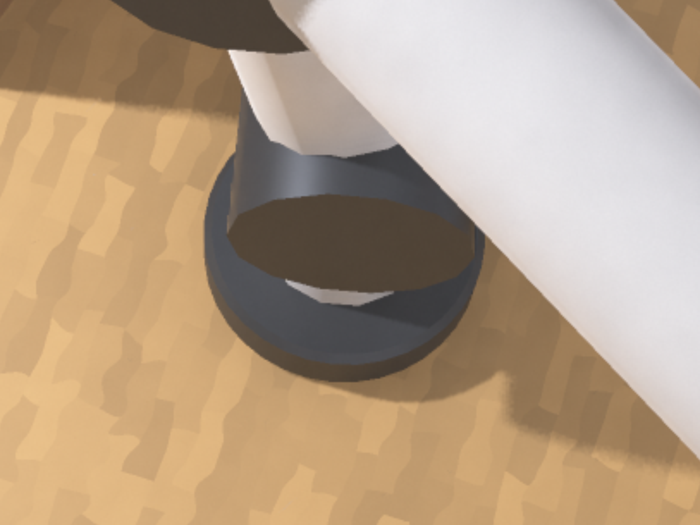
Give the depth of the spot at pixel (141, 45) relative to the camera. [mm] Approx. 1045mm.
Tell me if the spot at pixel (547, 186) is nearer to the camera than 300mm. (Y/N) N.
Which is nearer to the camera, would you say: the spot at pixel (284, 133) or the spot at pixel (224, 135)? The spot at pixel (284, 133).
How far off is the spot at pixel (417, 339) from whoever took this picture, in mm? Approx. 955mm.
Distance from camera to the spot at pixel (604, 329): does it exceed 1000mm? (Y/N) N.
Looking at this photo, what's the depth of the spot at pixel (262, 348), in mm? Approx. 966mm.
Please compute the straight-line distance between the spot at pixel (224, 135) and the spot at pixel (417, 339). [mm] Approx. 162mm.
